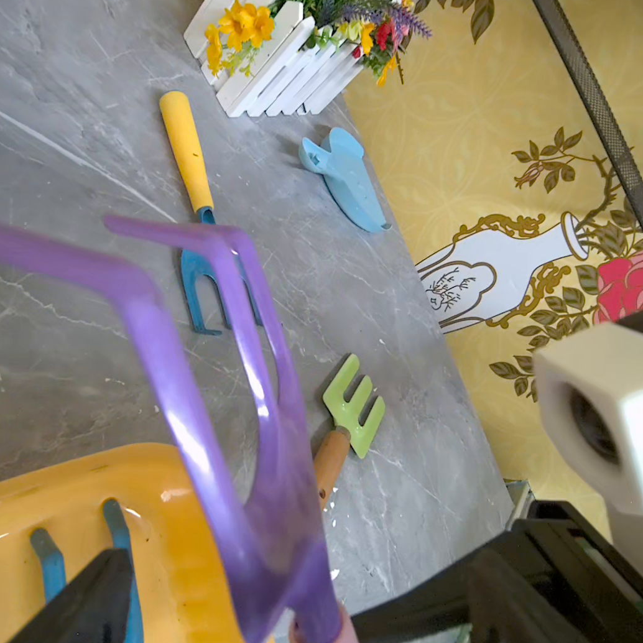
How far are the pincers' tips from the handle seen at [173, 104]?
14.4in
